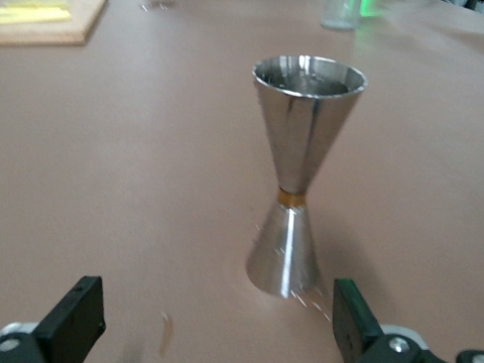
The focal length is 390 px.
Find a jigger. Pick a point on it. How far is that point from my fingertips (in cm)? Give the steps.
Where the fingertips would meet: at (220, 285), depth ≈ 16.4 cm
Jigger: at (293, 105), depth ≈ 15.0 cm
Forward = object depth - fingertip depth = 15.0 - 16.4 = -1.4 cm
Right of the fingertips ≈ 2.9 cm
Down from the fingertips ≈ -7.5 cm
Straight-line distance = √(forward² + right² + down²) = √((-1.4)² + 2.9² + (-7.5)²) = 8.2 cm
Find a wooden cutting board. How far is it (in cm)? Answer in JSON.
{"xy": [87, 4], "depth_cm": 71.7}
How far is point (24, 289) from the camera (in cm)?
19.4
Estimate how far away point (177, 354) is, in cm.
17.0
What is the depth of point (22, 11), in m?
0.619
